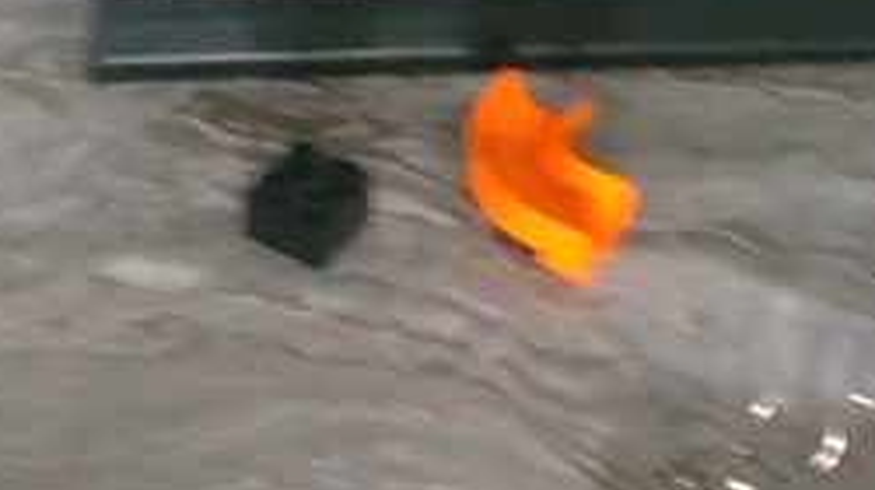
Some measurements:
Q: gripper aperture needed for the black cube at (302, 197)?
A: 3.6 centimeters
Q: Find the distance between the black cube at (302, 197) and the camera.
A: 43.6 centimeters
